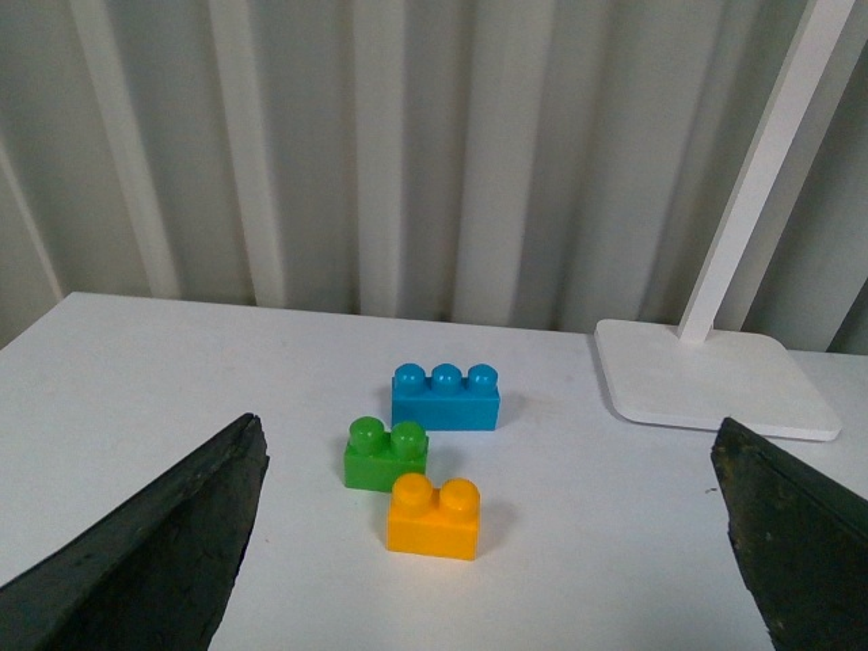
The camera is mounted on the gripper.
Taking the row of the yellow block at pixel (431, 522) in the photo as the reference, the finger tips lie above it.
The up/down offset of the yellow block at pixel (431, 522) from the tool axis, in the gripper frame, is 23 centimeters down.
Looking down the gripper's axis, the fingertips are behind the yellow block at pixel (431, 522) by 18 centimeters.
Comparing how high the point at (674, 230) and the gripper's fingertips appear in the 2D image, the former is higher.
